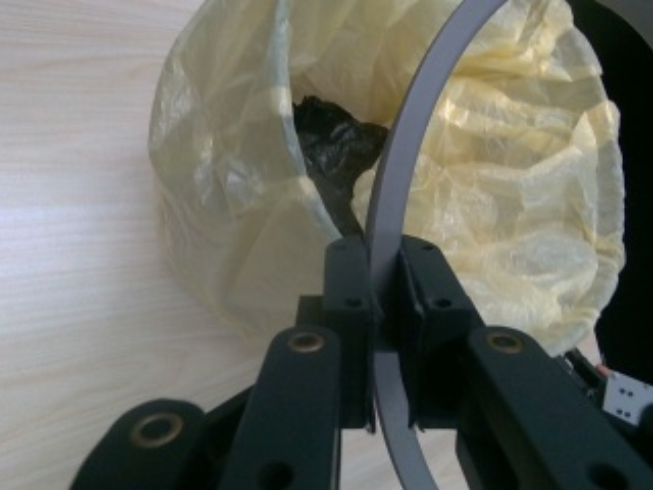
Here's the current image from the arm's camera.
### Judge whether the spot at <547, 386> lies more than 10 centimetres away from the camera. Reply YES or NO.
NO.

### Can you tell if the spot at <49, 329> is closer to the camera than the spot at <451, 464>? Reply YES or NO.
YES.

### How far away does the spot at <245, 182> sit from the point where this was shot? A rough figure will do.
15 centimetres.

